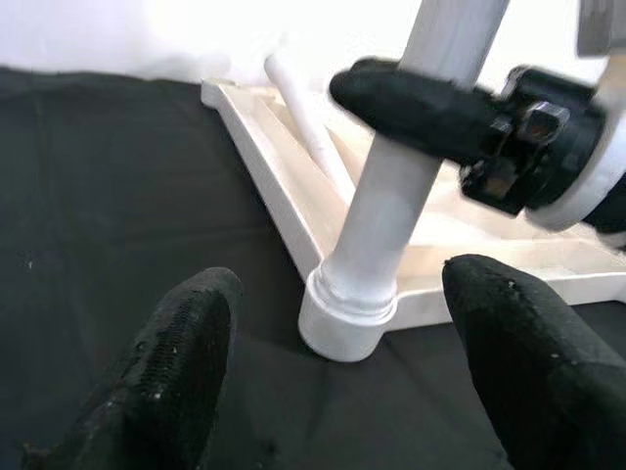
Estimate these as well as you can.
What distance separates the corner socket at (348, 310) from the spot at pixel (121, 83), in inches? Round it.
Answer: Approximately 20 in.
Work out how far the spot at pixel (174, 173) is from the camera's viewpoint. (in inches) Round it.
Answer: 15 in from the camera.
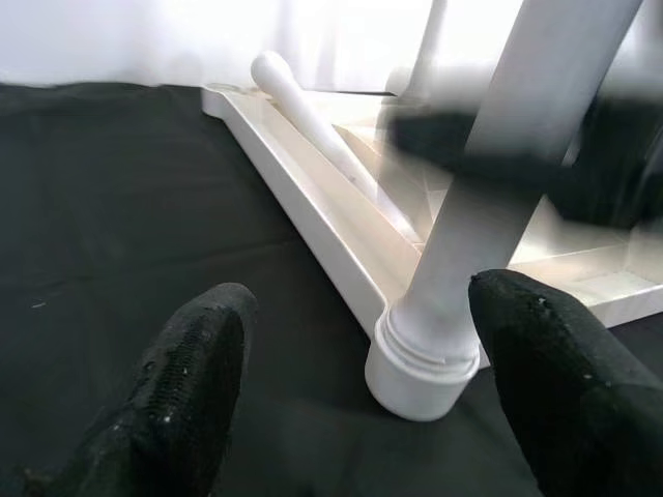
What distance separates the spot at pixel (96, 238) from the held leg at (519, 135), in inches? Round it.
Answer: Approximately 11 in.
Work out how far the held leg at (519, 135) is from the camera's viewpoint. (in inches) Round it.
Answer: 6 in from the camera.
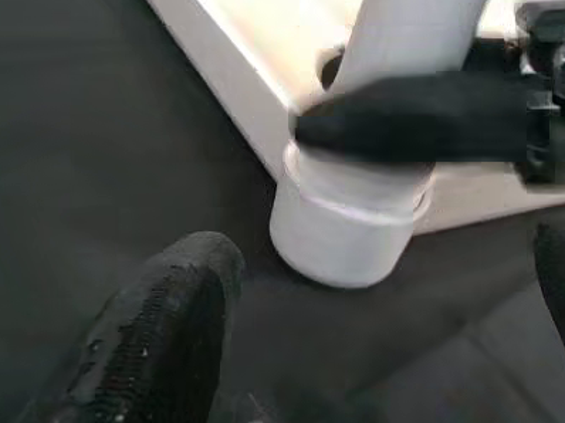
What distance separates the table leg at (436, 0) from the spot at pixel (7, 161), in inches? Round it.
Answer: Approximately 6 in.
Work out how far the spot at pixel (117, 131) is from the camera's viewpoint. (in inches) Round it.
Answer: 10 in from the camera.
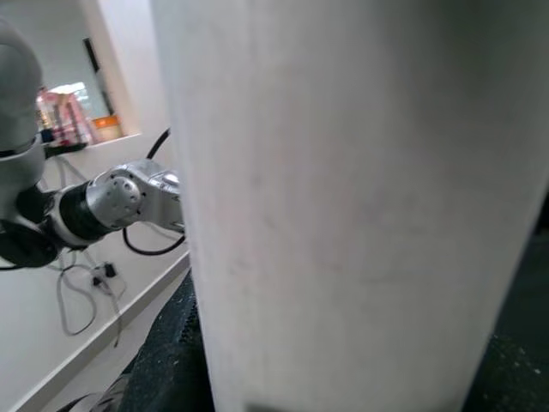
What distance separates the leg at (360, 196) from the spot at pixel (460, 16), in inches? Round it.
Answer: Approximately 1 in.
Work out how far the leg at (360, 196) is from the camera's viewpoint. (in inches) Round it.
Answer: 2 in from the camera.
